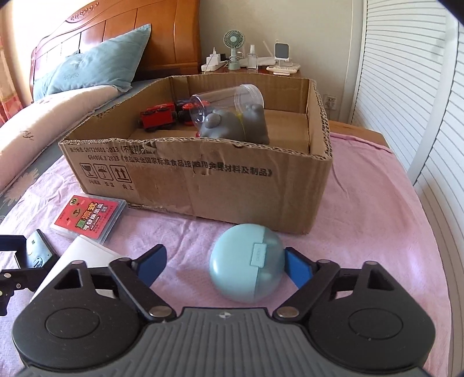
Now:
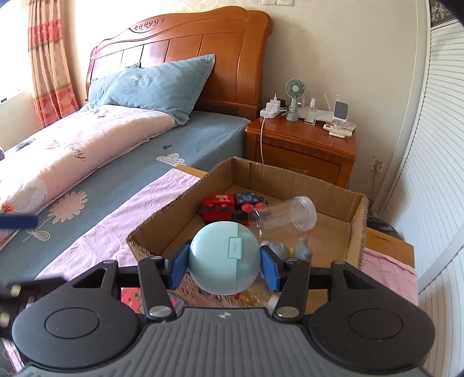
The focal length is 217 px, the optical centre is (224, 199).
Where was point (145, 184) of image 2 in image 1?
hidden
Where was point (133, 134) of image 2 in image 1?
[77, 107]
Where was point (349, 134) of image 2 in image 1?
[294, 71]
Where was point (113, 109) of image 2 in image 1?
[57, 95]
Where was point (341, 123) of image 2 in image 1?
[284, 64]
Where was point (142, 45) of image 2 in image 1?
[79, 33]
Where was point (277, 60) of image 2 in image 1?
[212, 18]
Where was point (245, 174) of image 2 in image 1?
[184, 88]
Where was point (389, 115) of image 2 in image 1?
[333, 52]
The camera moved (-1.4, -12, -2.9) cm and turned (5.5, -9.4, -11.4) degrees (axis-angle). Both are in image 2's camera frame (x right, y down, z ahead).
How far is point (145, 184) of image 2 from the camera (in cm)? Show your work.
Match in image 1: hidden, so can't triangulate
Depth by eye ≈ 60.5 cm
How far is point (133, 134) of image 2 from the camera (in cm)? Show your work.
Match in image 1: (77, 107)
Lens distortion: too large to triangulate
Depth by eye ≈ 75.9 cm
